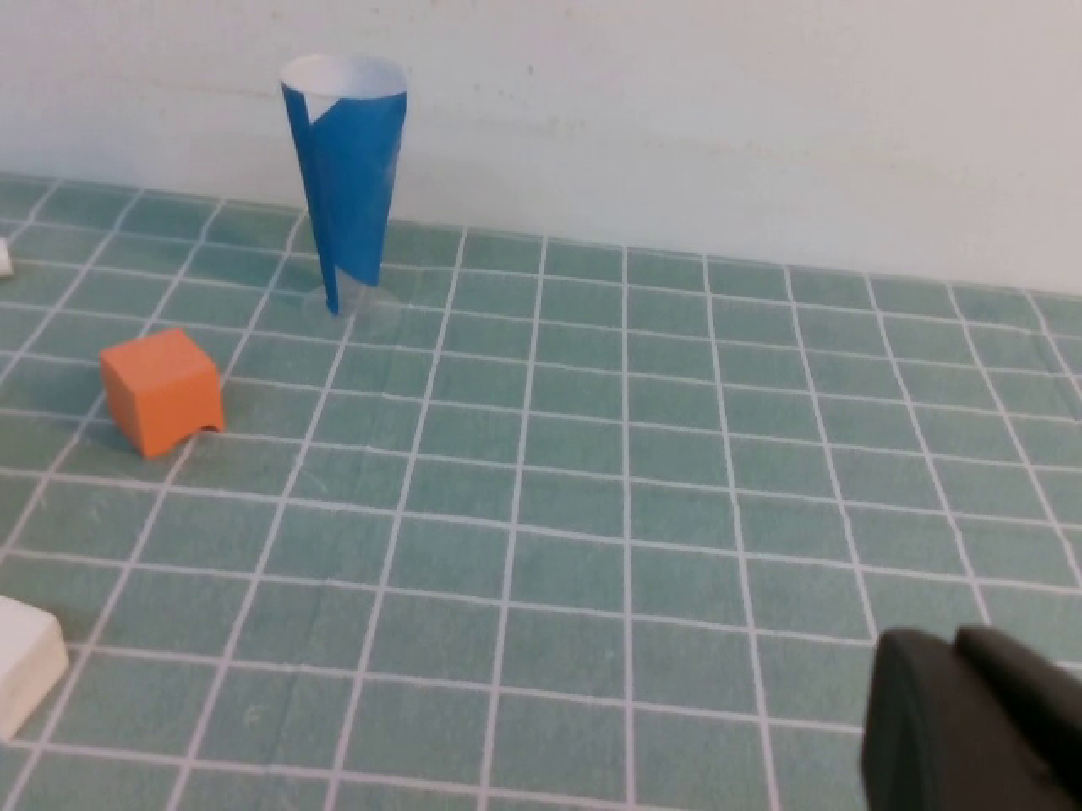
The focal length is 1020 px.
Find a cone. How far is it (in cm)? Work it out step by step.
Position in the image: (347, 179)
Edges: (337, 56), (381, 264)
Size in the image = √((381 − 337)² + (264 − 56)²) = 213 px
Actual size ≈ 10.7 cm
Depth = focal length × actual size ÷ size in the image = 1020 × 10.7 ÷ 213 = 51.2 cm
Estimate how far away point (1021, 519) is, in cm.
49.6
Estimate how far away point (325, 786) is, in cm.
35.5
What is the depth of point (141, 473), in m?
0.451
